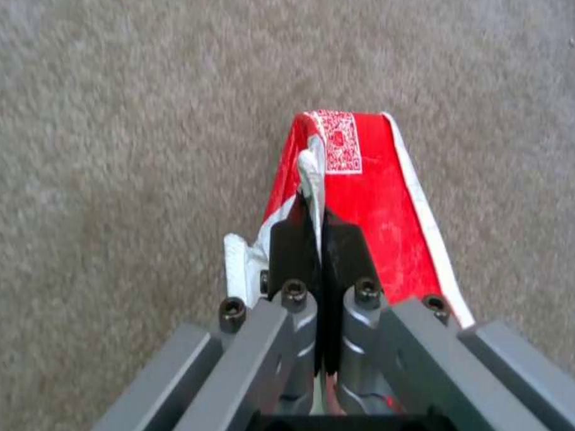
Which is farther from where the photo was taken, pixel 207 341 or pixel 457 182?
pixel 457 182

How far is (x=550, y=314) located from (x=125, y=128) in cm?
24.1

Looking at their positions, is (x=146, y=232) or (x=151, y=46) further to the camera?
(x=151, y=46)

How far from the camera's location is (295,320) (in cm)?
8.8

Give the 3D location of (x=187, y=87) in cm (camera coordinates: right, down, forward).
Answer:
(-5.0, -4.7, 15.1)

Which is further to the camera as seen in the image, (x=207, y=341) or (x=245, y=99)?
(x=245, y=99)

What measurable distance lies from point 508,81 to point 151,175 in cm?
26.4

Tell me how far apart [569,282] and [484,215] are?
0.208 feet

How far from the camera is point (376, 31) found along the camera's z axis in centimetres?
21.0

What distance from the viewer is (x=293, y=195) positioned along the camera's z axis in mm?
138

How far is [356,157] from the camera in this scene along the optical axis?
0.477ft

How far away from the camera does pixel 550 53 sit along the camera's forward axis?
275 millimetres

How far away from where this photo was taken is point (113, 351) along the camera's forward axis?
0.109 m

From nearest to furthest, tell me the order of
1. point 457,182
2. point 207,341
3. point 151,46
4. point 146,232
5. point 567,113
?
point 207,341 → point 146,232 → point 151,46 → point 457,182 → point 567,113

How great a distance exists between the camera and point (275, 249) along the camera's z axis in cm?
10.8

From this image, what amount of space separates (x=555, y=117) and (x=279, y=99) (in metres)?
0.231

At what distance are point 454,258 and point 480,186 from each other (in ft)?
0.161

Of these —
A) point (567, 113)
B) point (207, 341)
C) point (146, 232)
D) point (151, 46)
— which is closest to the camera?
point (207, 341)

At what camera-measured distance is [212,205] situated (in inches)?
5.38

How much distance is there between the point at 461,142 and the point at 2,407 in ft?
0.804

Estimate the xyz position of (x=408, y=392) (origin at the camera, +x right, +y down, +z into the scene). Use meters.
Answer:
(0.029, 0.033, 0.075)

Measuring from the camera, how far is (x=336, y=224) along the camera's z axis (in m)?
0.118

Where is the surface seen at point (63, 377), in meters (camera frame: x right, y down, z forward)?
(-0.076, 0.041, 0.102)
